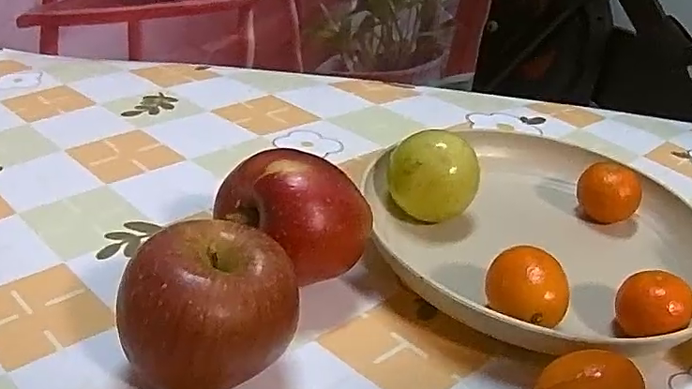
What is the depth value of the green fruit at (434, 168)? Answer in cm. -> 34.3 centimetres
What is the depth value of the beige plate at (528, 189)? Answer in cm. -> 40.5 centimetres
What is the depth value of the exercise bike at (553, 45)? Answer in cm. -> 138.0 centimetres
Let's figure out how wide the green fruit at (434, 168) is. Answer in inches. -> 1.9 inches
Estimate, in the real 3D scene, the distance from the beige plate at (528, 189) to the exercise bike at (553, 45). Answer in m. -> 1.134 metres
